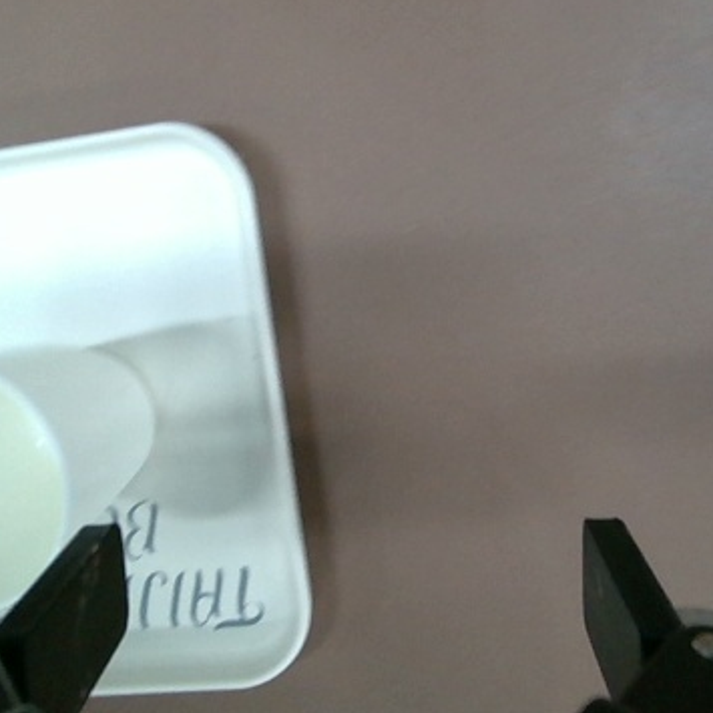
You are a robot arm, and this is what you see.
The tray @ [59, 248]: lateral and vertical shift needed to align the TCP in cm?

left by 12.7 cm / up by 4.3 cm

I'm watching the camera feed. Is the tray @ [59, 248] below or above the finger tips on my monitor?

above

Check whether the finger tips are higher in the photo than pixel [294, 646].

yes

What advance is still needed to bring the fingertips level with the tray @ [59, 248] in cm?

approx. 15.6 cm

